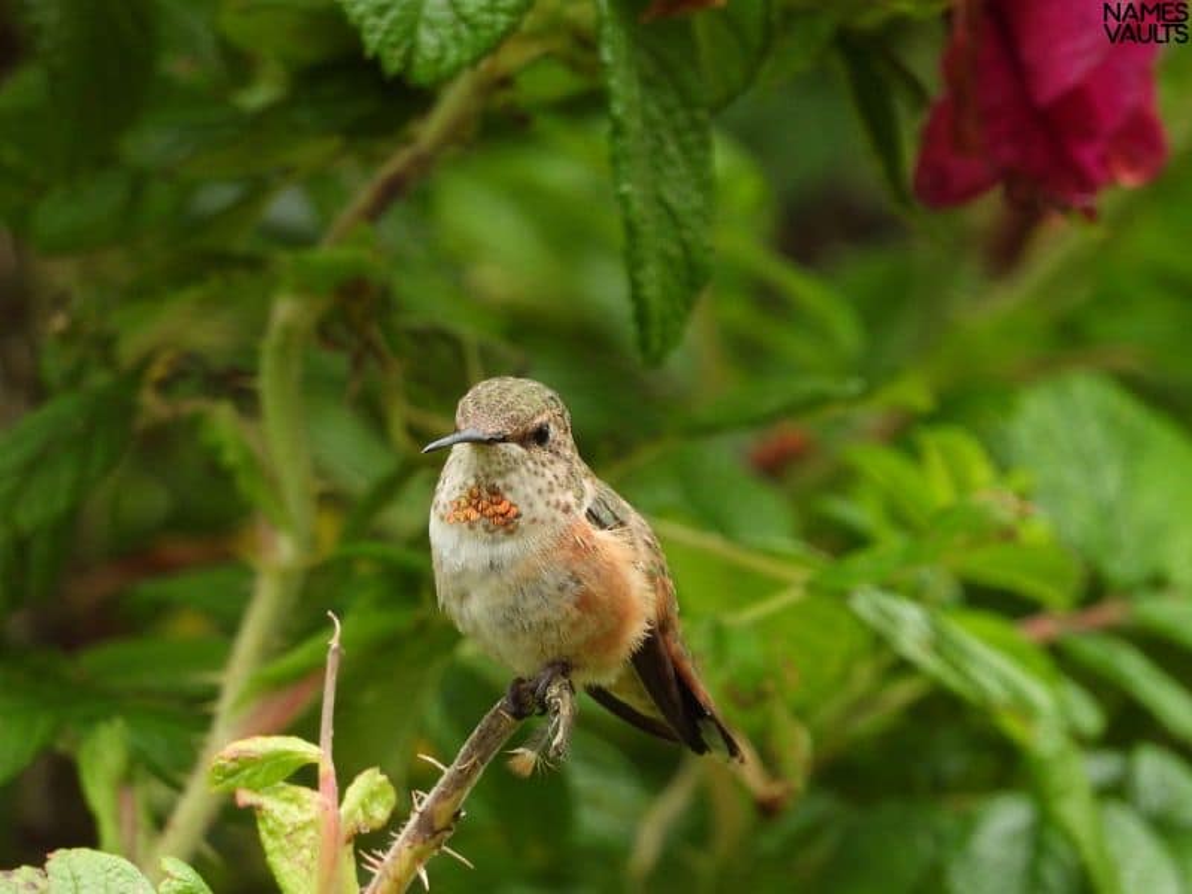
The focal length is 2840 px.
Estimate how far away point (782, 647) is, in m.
0.53
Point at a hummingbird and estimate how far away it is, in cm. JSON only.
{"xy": [560, 565], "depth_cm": 44.4}
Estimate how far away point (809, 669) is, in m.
0.53
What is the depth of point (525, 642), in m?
0.44
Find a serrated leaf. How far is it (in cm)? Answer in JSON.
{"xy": [955, 656], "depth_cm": 51.7}
